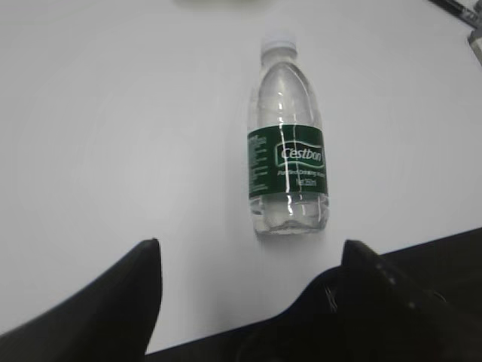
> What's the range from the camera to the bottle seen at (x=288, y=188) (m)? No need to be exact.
Around 0.27 metres.
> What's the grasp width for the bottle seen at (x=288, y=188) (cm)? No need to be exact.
I'd say 6 centimetres.
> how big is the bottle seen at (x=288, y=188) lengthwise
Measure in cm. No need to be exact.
Approximately 17 centimetres.
